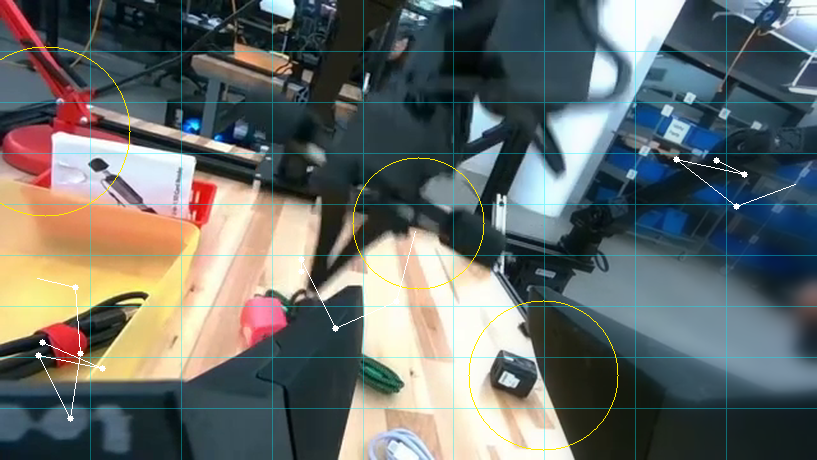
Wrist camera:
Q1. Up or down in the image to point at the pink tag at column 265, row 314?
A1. Looks like down.

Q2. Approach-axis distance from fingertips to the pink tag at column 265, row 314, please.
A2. 225 mm or so.

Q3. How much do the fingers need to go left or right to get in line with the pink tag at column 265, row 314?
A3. Should be 140 mm to the left.

